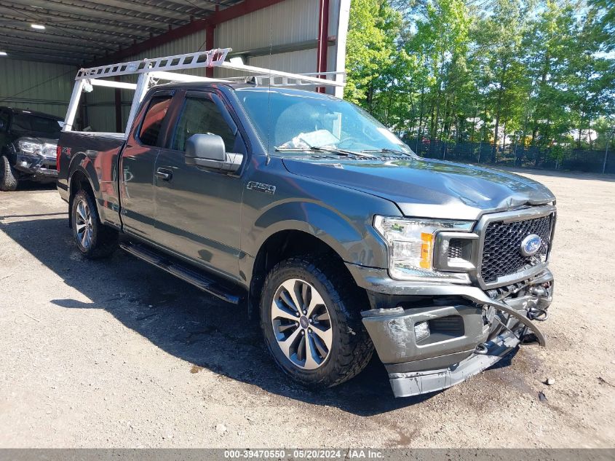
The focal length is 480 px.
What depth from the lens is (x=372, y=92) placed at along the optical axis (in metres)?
39.6

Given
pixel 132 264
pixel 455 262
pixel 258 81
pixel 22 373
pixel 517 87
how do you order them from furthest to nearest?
pixel 517 87, pixel 132 264, pixel 258 81, pixel 22 373, pixel 455 262

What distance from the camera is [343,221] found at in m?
2.79

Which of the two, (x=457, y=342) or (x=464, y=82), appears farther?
(x=464, y=82)

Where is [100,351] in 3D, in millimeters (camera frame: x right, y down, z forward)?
(-1564, 914, 3605)

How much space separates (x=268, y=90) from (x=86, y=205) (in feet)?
10.1

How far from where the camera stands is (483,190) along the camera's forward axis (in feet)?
9.53

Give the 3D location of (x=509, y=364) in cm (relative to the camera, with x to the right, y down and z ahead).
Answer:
(154, 102, 364)

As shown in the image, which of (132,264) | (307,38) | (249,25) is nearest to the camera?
(132,264)

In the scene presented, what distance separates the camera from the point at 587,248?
742 cm

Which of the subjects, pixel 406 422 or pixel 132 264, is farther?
pixel 132 264

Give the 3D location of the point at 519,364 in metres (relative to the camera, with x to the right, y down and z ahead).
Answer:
(1.62, 1.03, 3.65)

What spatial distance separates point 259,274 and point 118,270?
2.84m

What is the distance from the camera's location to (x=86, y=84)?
6.82 m

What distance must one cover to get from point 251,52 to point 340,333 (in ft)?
42.1

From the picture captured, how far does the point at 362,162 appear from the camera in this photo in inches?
134

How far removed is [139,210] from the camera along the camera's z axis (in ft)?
15.3

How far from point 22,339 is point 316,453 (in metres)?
2.60

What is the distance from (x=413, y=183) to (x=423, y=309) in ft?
2.41

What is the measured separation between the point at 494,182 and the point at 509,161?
32.3 metres

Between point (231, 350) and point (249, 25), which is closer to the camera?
point (231, 350)

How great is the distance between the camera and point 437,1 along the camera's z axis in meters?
35.2

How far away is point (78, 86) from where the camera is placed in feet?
22.6
